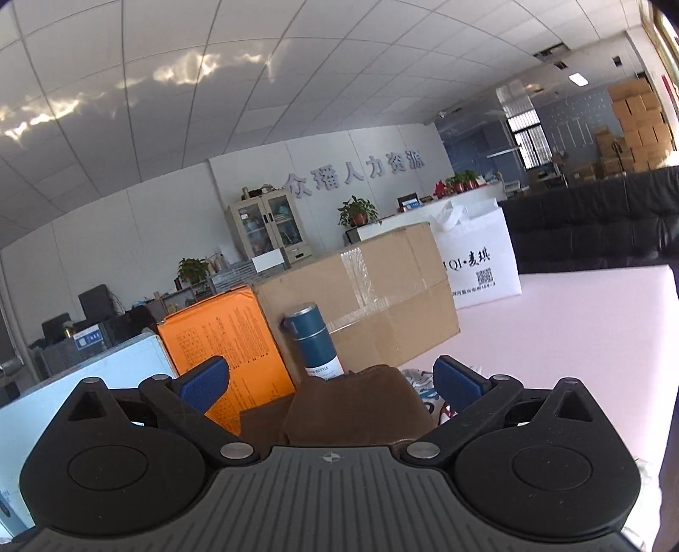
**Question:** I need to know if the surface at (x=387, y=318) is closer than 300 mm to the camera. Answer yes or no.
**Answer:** No

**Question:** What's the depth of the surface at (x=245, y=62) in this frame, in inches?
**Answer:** 81.1 in

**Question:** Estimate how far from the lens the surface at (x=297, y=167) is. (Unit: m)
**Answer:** 4.392 m

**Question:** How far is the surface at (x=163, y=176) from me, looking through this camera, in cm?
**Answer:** 363.0 cm

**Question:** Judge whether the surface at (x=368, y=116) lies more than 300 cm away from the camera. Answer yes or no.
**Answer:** Yes

